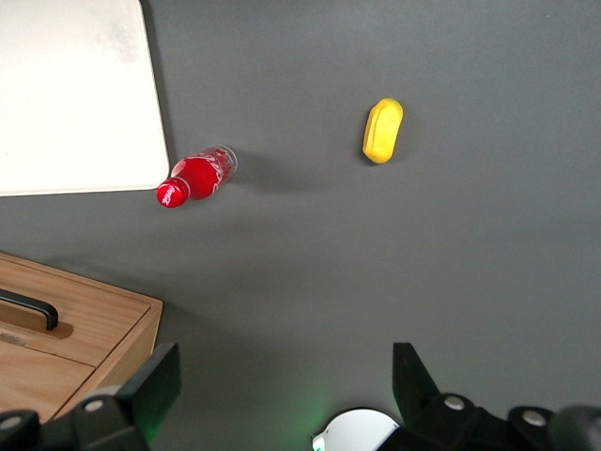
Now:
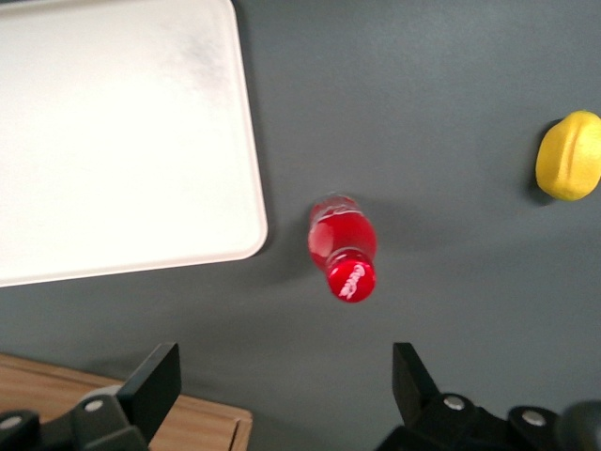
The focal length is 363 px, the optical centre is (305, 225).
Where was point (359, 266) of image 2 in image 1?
[171, 186]
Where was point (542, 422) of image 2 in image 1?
on the gripper
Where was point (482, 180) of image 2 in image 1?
[325, 144]
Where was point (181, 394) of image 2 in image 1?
[114, 285]
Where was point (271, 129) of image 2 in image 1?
[172, 95]
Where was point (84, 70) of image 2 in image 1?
[34, 40]
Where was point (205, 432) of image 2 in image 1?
[124, 308]
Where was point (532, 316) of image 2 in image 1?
[364, 247]
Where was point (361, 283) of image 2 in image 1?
[174, 196]
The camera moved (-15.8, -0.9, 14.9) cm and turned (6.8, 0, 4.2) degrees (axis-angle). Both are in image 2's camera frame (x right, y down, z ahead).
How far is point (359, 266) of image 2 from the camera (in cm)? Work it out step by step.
Same point in image 1: (171, 186)
Lens distortion: small
Corrected for the turn = (171, 186) rotated by (-6.8, 0, -4.2) degrees = (171, 239)
Shift in x = 171 − 359 = -188 px
Pixels from centre = 171 − 305 = -134 px
Depth = (focal length × move right − pixels from centre × move ahead) ÷ shift = (363 × (-15.8) − (-134) × 14.9) ÷ (-188) = (-5735.4 − (-1996.6)) ÷ (-188) = -3738.8 ÷ (-188) = 19.9 cm
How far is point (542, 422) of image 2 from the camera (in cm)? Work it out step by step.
Same point in image 1: it moves with the camera, so can't triangulate
Estimated depth ≈ 8.5 cm
